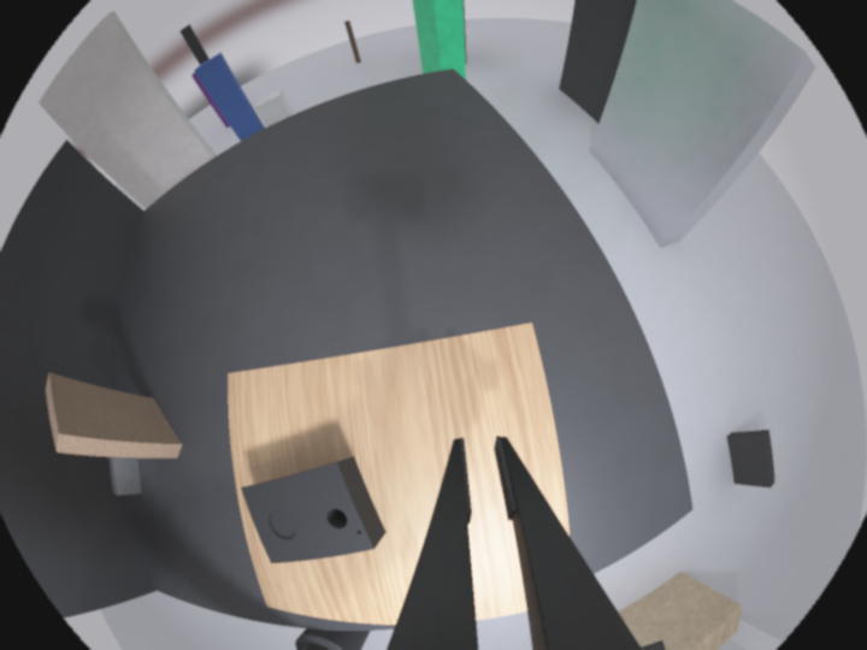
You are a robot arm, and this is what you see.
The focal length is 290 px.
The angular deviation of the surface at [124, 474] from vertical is 0°.
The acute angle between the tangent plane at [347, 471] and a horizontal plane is 89°.
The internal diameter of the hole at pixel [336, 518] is 24 millimeters.
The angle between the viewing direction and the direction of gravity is 19°.
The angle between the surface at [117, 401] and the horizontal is 90°.
